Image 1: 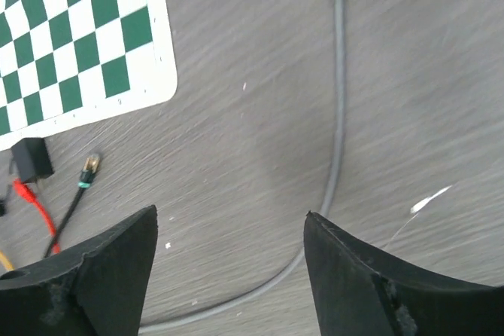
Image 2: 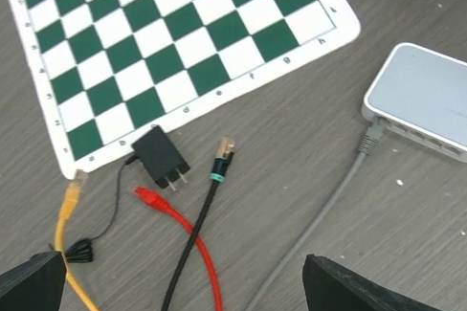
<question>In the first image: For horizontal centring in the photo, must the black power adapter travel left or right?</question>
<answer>right</answer>
